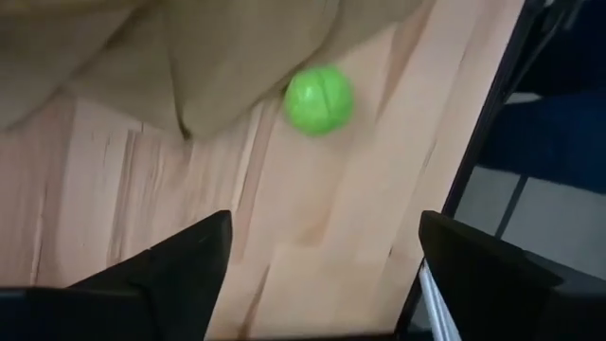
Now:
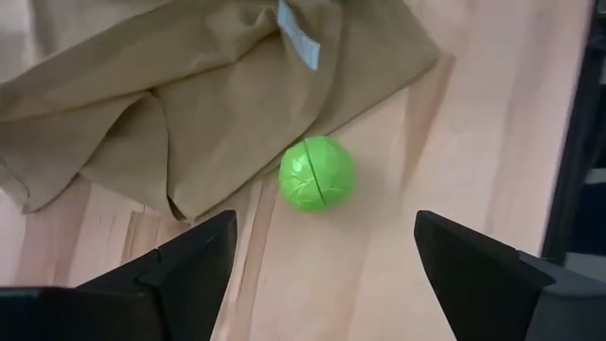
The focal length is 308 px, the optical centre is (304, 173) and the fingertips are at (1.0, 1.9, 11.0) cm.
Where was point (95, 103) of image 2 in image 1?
[96, 6]
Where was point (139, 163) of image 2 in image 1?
[140, 78]
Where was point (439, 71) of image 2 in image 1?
[420, 14]
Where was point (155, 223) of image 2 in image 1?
[157, 143]
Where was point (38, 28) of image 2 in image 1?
out of view
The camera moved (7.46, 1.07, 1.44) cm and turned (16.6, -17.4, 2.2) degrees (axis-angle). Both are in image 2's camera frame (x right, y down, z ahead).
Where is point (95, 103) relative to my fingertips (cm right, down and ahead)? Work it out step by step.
In image 1: (96, 6)
Lens distortion: small
Corrected for the turn = (96, 6) rotated by (-16.6, 17.4, -2.2) degrees = (221, 127)
Parallax in x = 221 - 95 = 126 px
Pixels from centre = 221 - 304 = -83 px
Depth = (focal length × move right - pixels from centre × move ahead) / parallax = (308 × 7.46 - (-83) × 1.44) / 126 = (2297.68 - (-119.52)) / 126 = 2417.2 / 126 = 19.2 cm
Right of the camera ≈ -13.3 cm
Down from the camera ≈ -4.4 cm
From the fingertips = (right, down, depth) - fingertips = (-13.3, -4.4, 19.2) - (1.0, 1.9, 11.0) = (-14.3, -6.3, 8.2) cm
Would the fingertips close on that exact spot? no
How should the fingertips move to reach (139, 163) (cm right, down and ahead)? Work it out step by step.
In image 1: (140, 78)
Lens distortion: small
Corrected for the turn = (140, 78) rotated by (-16.6, 17.4, -2.2) degrees = (249, 179)
Parallax in x = 249 - 139 = 110 px
Pixels from centre = 249 - 304 = -55 px
Depth = (focal length × move right - pixels from centre × move ahead) / parallax = (308 × 7.46 - (-55) × 1.44) / 110 = (2297.68 - (-79.2)) / 110 = 2376.88 / 110 = 21.6 cm
Right of the camera = (x - centre x) × depth / focal length = (139 - 304) × 21.6 / 308 = -11.6 cm
Down from the camera = (y - centre y) × depth / focal length = (163 - 173) × 21.6 / 308 = -0.7 cm
From the fingertips = (right, down, depth) - fingertips = (-11.6, -0.7, 21.6) - (1.0, 1.9, 11.0) = (-12.6, -2.6, 10.6) cm
Would the fingertips close on that exact spot? no
